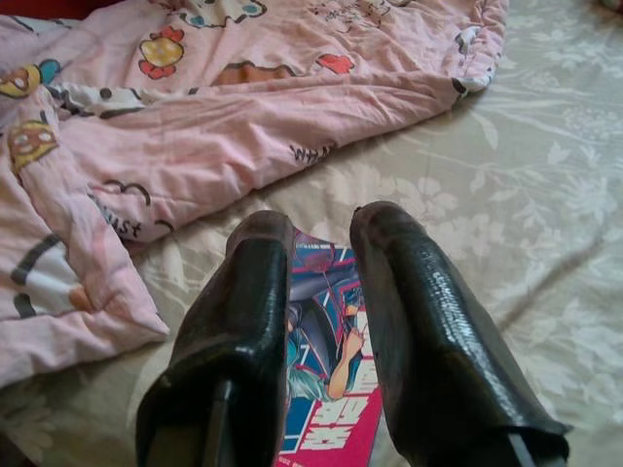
Quick one: point column 98, row 271 nearer the lens than point column 584, row 155?
(A) Yes (B) No

(A)

Relative to the camera, is point column 35, row 106 nearer than point column 490, row 175?
(A) No (B) Yes

(B)

How far is point column 282, row 45 from where the picture was taken?
(A) 39.3 centimeters (B) 65.2 centimeters

(B)

Can you tell how far point column 182, row 202 is from the camera?
(A) 19.8 centimeters (B) 40.0 centimeters (C) 80.7 centimeters (D) 162.9 centimeters

(B)

Say the depth of point column 141, row 53.
(A) 61.4 centimeters (B) 41.1 centimeters

(A)

What is the Euclidean distance between point column 141, row 53 and point column 490, row 175?
(A) 54.6 centimeters (B) 109.4 centimeters

(A)

